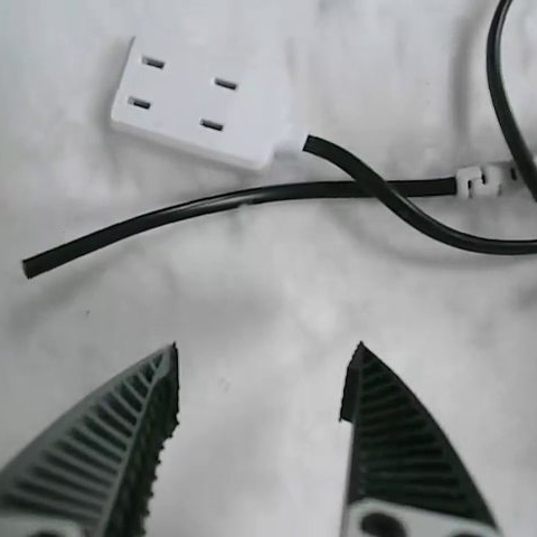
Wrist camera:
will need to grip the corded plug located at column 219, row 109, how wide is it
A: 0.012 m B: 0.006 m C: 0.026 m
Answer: C
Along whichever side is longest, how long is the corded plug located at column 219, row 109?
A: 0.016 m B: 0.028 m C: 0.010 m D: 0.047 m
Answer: D
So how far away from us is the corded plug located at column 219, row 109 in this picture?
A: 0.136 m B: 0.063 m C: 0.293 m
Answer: A
